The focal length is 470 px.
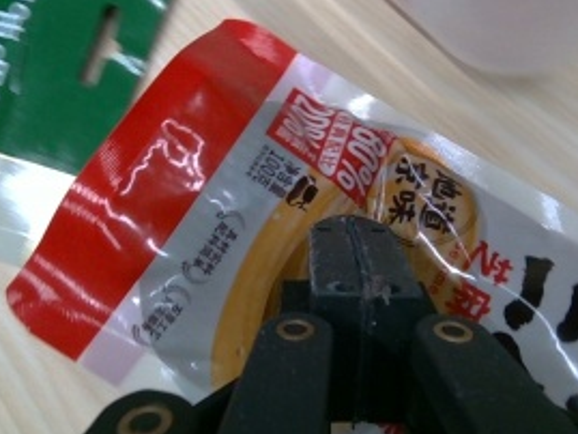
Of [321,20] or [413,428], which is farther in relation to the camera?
[321,20]

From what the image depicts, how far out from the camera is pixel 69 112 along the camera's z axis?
129 mm

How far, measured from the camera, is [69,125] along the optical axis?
0.129 meters

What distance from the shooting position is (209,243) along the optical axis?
95 millimetres

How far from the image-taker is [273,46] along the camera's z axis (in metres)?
0.127

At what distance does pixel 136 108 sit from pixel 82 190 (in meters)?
0.025

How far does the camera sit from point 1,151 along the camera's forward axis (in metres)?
0.128

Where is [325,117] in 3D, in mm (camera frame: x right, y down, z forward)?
(8, -21, 98)

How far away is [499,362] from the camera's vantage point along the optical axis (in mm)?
61

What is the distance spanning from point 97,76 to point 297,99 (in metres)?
0.062

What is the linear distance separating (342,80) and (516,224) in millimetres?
59

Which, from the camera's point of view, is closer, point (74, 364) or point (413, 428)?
point (413, 428)

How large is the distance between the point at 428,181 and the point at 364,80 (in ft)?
0.147

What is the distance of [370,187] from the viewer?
0.308 ft

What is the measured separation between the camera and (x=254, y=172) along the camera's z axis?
0.095m

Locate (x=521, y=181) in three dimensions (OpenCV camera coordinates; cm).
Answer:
(5.7, -0.9, 11.3)

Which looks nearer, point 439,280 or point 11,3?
point 439,280
